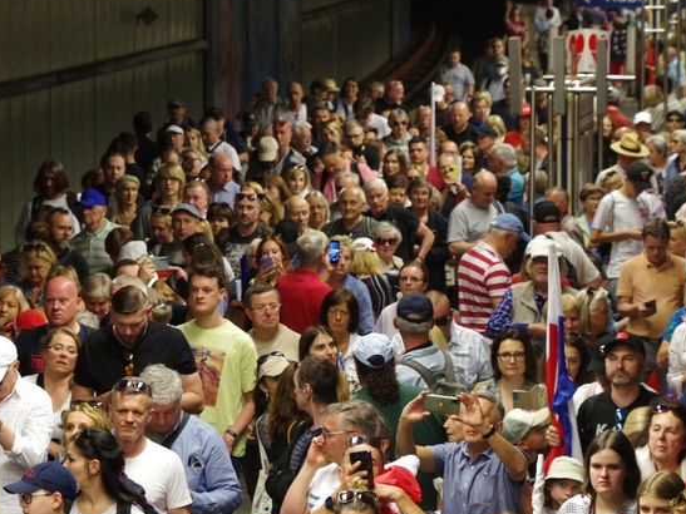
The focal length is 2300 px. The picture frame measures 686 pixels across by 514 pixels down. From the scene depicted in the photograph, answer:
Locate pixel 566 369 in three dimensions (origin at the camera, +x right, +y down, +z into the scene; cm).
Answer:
(112, 56, 1159)

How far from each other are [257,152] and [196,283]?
34.2 ft

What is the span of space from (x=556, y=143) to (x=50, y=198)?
18.1ft

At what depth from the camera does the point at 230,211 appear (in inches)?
651

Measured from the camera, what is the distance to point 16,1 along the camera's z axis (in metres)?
23.3

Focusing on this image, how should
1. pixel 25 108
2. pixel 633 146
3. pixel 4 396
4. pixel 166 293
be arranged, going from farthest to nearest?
1. pixel 25 108
2. pixel 633 146
3. pixel 166 293
4. pixel 4 396

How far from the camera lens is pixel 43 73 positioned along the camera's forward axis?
2428 centimetres

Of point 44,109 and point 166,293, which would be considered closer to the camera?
point 166,293

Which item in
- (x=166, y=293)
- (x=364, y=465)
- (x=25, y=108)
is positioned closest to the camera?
(x=364, y=465)

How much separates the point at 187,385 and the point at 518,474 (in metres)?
2.29

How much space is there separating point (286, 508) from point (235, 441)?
239 cm

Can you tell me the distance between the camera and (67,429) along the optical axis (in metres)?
9.02

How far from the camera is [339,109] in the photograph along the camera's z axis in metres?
27.0

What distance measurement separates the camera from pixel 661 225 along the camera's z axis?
14219mm

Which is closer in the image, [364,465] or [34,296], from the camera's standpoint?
[364,465]

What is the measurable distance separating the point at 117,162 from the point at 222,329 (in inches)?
276

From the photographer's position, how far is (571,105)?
19235 millimetres

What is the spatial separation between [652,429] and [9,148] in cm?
1495

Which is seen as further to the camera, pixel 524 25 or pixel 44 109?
pixel 524 25

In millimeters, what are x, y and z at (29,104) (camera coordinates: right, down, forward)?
(-3248, -1577, 23912)

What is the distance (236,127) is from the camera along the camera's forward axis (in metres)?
28.6

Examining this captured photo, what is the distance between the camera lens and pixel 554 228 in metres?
16.3

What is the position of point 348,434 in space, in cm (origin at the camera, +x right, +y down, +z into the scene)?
(2, 70, 911)
